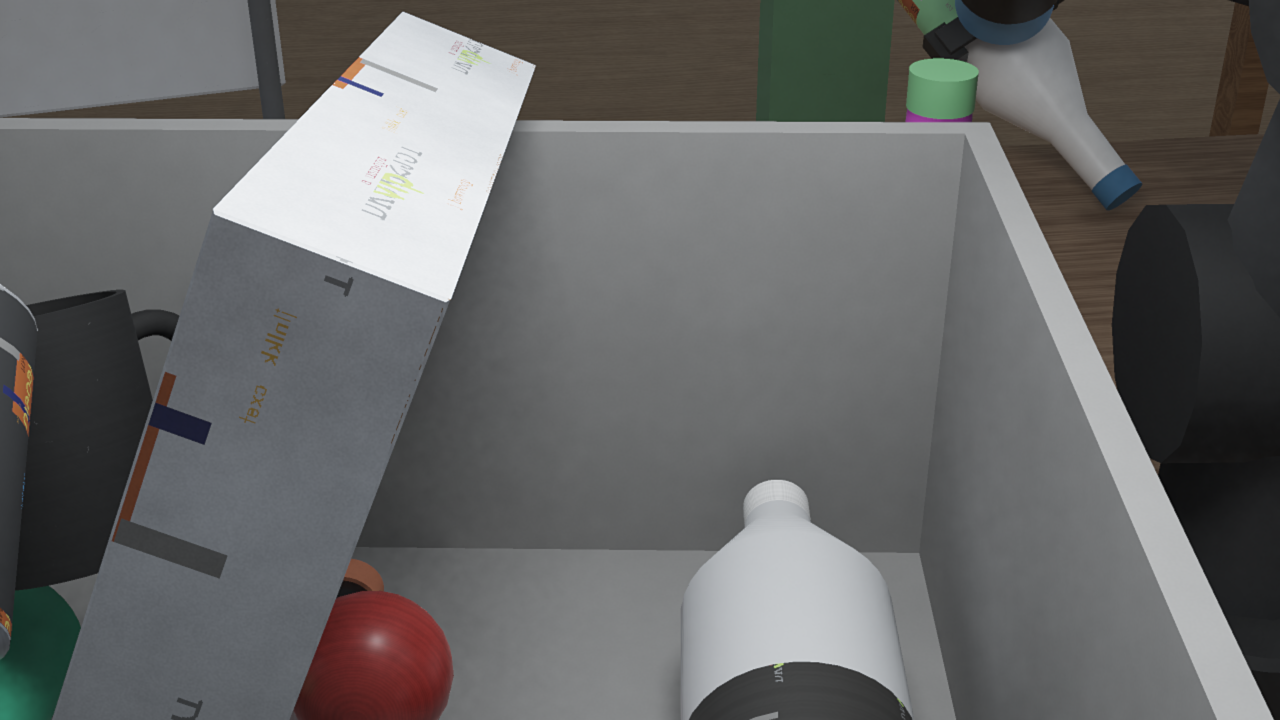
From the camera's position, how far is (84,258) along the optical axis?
0.676 meters

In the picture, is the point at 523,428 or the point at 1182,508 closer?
the point at 1182,508

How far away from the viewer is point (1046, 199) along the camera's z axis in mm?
1114

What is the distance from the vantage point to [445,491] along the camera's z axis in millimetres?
734

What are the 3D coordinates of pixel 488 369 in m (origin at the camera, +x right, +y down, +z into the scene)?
(-0.069, 0.004, 0.700)

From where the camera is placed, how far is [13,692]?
1.775ft

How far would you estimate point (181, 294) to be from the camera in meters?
0.684

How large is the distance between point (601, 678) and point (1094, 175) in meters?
0.592

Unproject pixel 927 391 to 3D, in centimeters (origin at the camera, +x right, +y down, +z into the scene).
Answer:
(13.1, 1.4, 70.1)

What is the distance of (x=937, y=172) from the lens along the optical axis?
0.647m

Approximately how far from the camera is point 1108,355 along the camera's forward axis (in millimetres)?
918

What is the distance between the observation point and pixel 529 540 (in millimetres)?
748

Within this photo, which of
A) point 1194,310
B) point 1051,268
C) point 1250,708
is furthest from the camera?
point 1194,310

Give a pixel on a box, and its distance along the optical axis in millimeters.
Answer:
(292, 385), 370 millimeters

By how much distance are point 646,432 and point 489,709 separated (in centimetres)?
14.7

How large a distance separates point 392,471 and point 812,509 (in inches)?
7.91

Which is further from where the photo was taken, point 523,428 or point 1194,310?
point 523,428

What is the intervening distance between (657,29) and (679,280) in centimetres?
345.9
